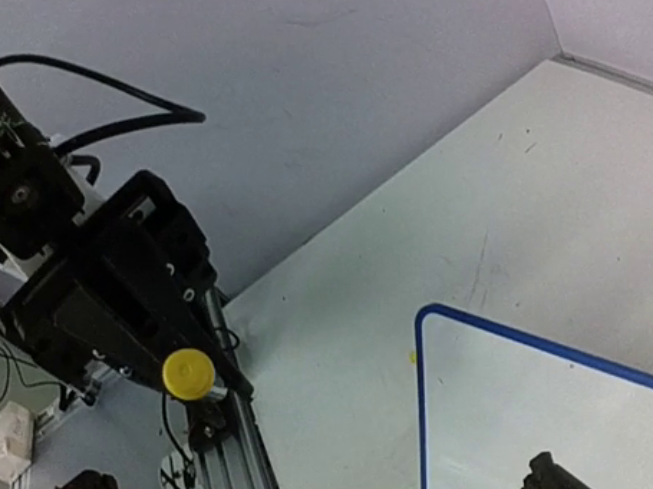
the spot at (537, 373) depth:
249 mm.
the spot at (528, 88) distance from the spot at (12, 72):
767 mm.
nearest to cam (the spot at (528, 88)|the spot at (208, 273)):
The spot at (208, 273).
